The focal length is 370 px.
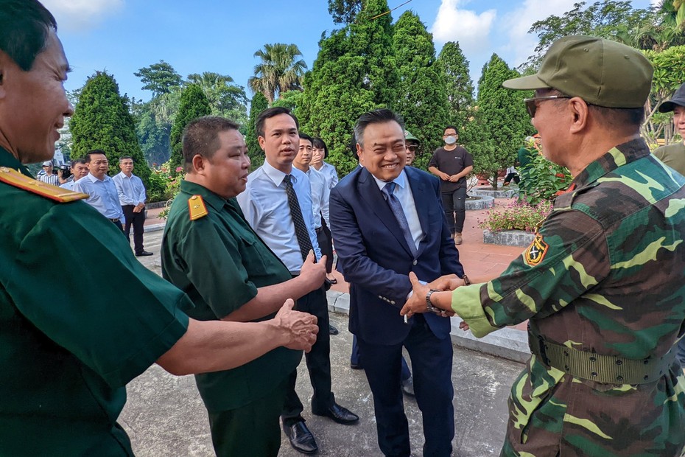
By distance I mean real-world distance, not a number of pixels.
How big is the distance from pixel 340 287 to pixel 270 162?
2893mm

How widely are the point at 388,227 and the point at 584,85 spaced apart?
121 centimetres

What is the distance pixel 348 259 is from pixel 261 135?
1.58 m

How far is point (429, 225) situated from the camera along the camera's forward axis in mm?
2262

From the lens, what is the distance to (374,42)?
923 centimetres

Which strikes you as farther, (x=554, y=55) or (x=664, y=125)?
(x=664, y=125)

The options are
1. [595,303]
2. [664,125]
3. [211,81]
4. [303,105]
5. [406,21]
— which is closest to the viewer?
[595,303]

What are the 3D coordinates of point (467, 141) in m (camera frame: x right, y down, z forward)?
(4.42, -3.06, 13.21)

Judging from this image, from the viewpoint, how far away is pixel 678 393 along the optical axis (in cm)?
123

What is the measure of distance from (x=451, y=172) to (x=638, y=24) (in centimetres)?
2480

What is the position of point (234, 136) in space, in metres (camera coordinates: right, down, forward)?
(-0.57, -0.49, 1.98)

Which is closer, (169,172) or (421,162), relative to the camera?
(421,162)

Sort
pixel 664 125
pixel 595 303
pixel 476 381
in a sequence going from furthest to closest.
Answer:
pixel 664 125 > pixel 476 381 > pixel 595 303

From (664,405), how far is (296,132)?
2.77 m

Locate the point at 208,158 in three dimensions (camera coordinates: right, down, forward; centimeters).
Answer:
(-69, -36, 191)

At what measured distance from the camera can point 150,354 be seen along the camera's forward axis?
829 millimetres

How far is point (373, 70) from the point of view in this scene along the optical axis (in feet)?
29.7

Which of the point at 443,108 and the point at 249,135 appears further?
the point at 249,135

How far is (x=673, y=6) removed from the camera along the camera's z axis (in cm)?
2083

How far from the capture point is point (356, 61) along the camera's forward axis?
888 cm

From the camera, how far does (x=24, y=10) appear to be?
0.80 metres

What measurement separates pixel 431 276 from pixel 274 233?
4.32 ft

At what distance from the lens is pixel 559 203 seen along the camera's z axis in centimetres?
126
